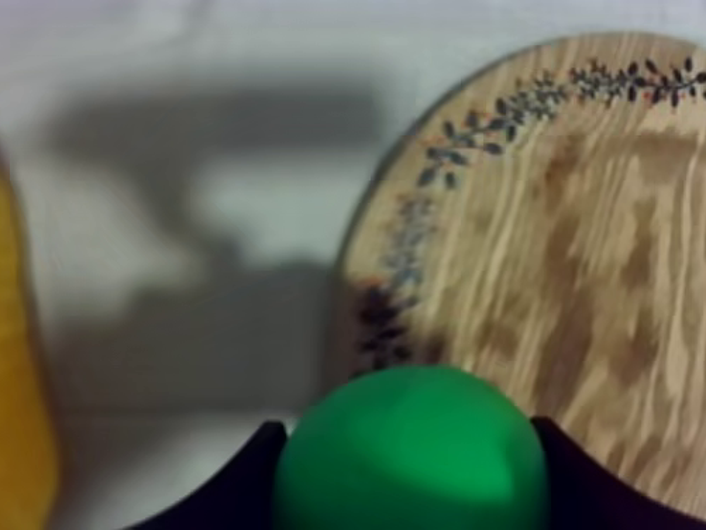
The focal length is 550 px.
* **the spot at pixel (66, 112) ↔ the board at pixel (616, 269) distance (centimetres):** 28
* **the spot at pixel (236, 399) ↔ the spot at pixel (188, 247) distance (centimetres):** 8
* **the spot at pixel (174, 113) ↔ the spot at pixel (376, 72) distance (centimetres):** 9
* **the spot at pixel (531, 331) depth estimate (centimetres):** 24
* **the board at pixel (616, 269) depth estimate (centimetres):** 24
